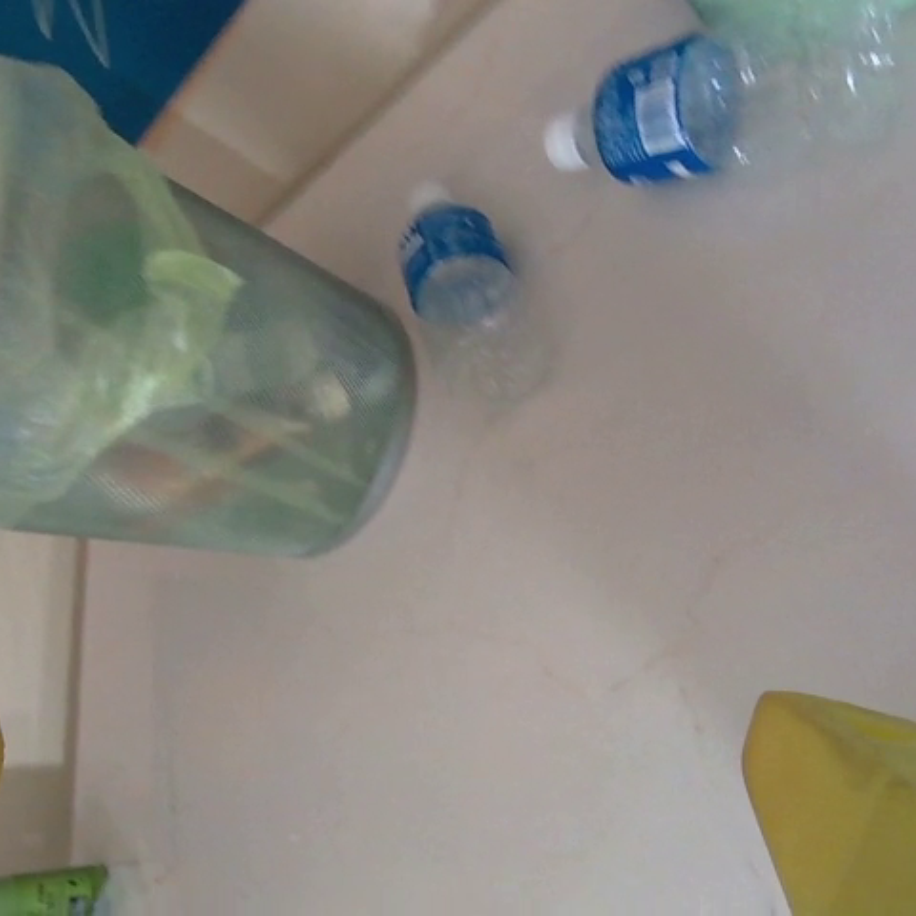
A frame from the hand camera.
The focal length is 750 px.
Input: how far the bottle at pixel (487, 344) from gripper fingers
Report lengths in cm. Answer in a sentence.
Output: From the end effector fingertips to the bottle at pixel (487, 344) it is 40.9 centimeters.
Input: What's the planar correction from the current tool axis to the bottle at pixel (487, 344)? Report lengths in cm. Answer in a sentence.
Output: The alignment correction needed for the bottle at pixel (487, 344) in the end effector's frame is 7.5 centimeters to the right and 7.9 centimeters down.
